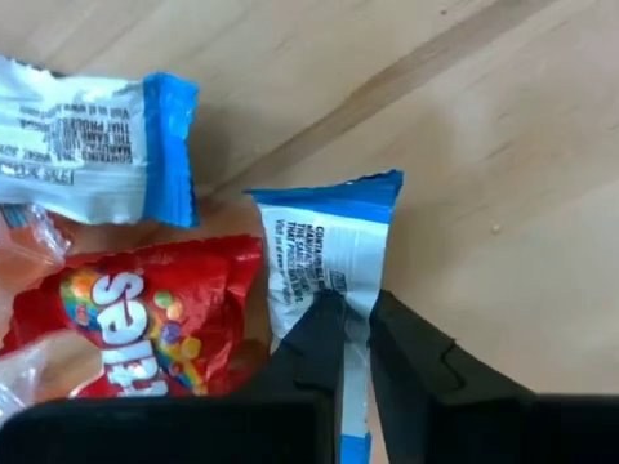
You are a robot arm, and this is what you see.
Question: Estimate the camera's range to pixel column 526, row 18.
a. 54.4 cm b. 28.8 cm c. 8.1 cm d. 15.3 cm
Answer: c

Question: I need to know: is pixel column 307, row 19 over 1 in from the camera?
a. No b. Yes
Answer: b

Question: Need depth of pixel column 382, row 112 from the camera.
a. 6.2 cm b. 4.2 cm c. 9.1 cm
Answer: c

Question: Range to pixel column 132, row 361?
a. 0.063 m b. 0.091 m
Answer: b

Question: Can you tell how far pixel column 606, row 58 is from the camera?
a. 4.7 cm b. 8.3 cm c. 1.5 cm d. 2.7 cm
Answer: b

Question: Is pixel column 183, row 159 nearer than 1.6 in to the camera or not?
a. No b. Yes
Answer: a

